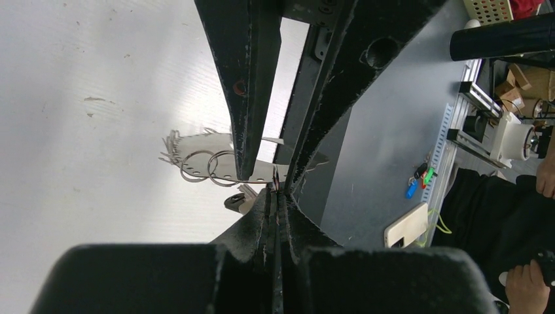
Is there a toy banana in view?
No, there is no toy banana in view.
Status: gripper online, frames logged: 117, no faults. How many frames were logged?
The status says 117 frames were logged.
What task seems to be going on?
Handling a strip with metal rings
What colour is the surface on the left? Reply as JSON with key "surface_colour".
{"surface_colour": "white"}
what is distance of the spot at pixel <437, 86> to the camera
Roughly 66.0 centimetres from the viewpoint.
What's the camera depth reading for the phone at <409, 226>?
I'd say 67.7 centimetres.
